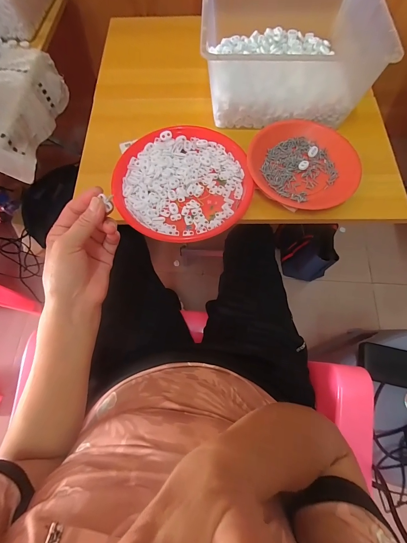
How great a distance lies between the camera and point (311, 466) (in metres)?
0.23

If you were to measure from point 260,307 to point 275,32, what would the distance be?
1.887 ft

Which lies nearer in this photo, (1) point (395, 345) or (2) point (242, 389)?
(2) point (242, 389)

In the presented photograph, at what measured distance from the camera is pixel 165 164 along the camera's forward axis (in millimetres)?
474

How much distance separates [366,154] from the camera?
50.5 cm

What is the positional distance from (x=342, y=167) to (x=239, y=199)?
197 millimetres

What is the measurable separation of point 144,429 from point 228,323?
262 millimetres

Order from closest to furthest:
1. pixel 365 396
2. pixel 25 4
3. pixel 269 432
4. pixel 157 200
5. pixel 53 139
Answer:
pixel 269 432 < pixel 365 396 < pixel 157 200 < pixel 25 4 < pixel 53 139

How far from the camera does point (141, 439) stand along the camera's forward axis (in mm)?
276

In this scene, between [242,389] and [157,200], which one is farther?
[157,200]

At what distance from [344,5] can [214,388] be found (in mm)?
738

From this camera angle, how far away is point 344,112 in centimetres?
47.4

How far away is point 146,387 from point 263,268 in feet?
1.01

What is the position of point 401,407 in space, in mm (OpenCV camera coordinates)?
(399, 273, 529)

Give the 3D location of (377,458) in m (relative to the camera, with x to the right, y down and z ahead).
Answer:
(0.322, 0.345, 0.486)

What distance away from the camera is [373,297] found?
90.5 centimetres

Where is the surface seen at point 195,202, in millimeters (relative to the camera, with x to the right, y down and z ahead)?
(-14, -119, 455)

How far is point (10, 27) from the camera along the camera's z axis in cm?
57.9

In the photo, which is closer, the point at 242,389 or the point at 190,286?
the point at 242,389

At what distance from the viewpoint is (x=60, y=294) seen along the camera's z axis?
0.840 feet

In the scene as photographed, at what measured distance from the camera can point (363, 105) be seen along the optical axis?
523 millimetres

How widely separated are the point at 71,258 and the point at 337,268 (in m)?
0.90

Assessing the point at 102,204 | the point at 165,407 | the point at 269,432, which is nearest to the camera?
the point at 269,432
